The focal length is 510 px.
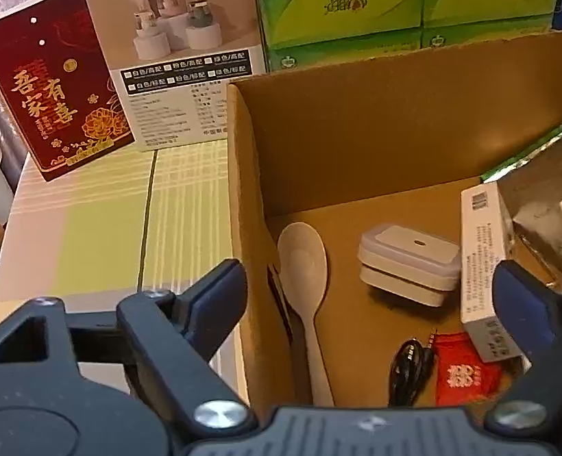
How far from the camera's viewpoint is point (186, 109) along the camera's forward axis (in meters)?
0.43

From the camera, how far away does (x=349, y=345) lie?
321mm

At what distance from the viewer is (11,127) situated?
4.527 ft

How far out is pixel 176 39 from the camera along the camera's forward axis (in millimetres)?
377

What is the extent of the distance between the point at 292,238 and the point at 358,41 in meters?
0.17

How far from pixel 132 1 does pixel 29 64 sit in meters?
0.10

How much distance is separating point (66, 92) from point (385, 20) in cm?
27.6

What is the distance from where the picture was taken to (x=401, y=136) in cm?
34.4

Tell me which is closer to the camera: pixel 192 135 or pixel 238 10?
pixel 238 10

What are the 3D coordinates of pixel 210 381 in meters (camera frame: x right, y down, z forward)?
(-0.011, 0.024, 0.075)

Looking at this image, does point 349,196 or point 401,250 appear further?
point 349,196

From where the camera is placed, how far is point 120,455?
58 millimetres

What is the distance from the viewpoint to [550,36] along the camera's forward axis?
288mm

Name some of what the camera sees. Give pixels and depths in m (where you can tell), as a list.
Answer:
- white lidded case [409,264]: 0.291 m
- white spoon [306,264]: 0.348 m
- black cable [409,370]
- foil pouch [539,203]: 0.332 m
- open cardboard box [436,120]: 0.335 m
- red packet [464,377]: 0.269 m

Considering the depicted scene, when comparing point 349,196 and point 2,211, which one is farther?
point 2,211

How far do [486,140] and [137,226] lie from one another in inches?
11.24

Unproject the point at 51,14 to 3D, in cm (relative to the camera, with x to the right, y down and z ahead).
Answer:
(-18.5, -15.5, 34.3)

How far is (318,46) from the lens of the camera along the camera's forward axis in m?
0.40
